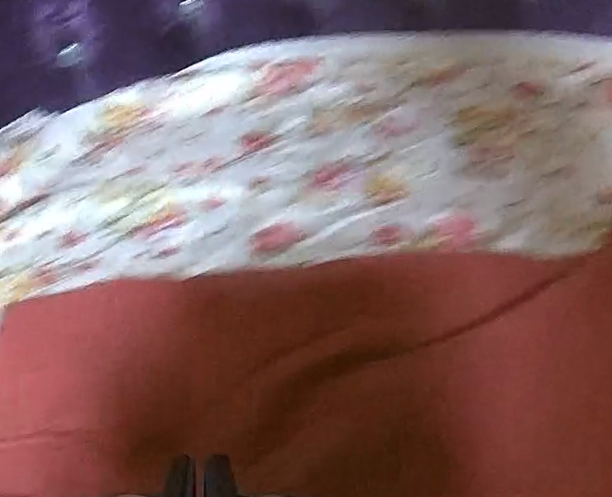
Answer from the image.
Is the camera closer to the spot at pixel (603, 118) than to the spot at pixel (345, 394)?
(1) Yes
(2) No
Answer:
(2)
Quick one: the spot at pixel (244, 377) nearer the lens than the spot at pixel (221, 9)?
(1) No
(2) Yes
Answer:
(2)
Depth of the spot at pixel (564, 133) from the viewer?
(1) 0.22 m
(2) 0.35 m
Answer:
(2)
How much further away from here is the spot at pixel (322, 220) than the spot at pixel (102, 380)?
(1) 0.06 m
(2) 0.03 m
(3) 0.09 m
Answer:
(3)
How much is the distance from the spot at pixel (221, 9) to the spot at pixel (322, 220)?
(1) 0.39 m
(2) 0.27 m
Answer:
(2)
